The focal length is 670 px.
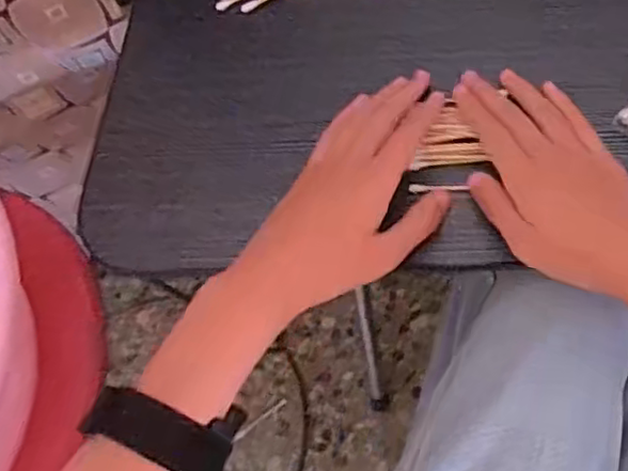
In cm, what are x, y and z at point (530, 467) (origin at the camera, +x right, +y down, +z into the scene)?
(11.9, 12.6, 36.3)

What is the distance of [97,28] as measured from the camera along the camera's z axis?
607 mm

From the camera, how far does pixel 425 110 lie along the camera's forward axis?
1.297 feet

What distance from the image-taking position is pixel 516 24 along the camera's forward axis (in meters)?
0.50

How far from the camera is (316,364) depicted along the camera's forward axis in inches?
34.80

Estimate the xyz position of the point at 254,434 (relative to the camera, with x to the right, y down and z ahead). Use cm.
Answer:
(-6.0, 23.4, 87.5)

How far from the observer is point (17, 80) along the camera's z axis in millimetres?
635

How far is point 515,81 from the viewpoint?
40.2 cm

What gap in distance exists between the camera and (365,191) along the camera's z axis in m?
0.38

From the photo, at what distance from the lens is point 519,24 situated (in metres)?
0.50

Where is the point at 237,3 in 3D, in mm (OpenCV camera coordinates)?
(-51, -165, 486)

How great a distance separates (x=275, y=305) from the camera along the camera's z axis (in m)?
0.36
